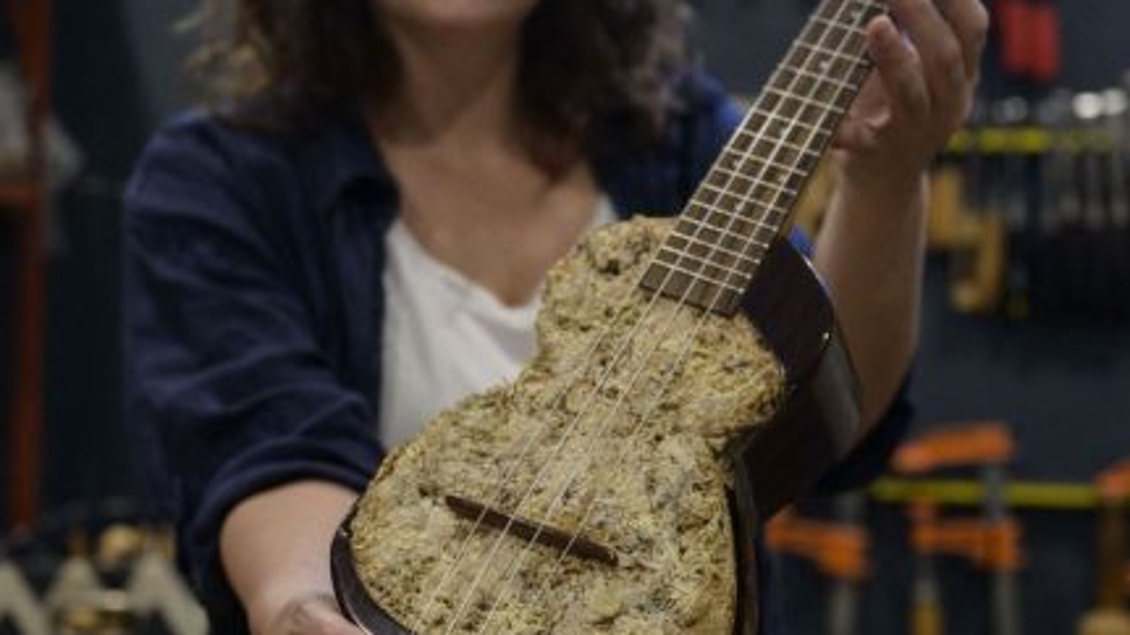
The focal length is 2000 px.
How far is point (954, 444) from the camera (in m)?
3.223
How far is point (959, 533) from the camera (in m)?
3.238
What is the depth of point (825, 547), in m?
3.242
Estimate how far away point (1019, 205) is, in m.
3.256
